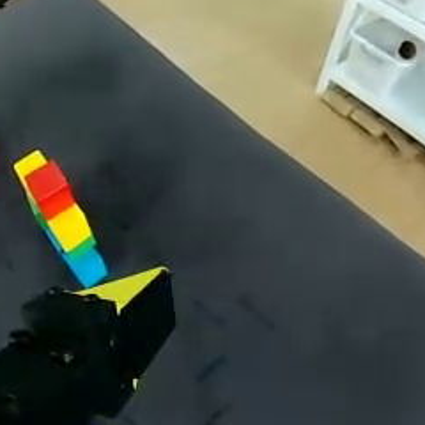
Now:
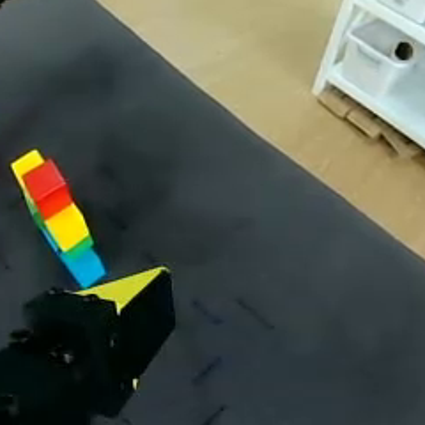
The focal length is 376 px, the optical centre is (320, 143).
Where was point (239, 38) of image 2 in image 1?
[243, 37]
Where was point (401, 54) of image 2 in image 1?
[404, 52]
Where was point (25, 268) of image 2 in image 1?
[28, 268]
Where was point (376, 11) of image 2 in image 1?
[379, 10]
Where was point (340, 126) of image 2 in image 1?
[344, 125]
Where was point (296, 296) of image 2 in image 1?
[298, 296]
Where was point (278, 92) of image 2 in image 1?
[282, 92]
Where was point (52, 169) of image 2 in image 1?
[54, 169]
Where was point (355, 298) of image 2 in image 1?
[357, 298]
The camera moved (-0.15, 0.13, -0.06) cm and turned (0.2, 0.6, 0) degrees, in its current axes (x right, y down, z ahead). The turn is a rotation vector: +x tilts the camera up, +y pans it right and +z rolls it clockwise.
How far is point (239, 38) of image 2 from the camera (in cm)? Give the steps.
Same point in image 1: (243, 37)
Lens distortion: too large to triangulate
Depth by eye ≈ 201.1 cm
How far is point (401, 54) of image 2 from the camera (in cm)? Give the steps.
Same point in image 1: (404, 52)
Lens distortion: small
Corrected for the turn = (404, 52) rotated by (-0.2, -0.6, 0) degrees = (400, 54)
Shift in x = 400 - 401 = -1 px, too small to triangulate
Depth by eye ≈ 142.7 cm
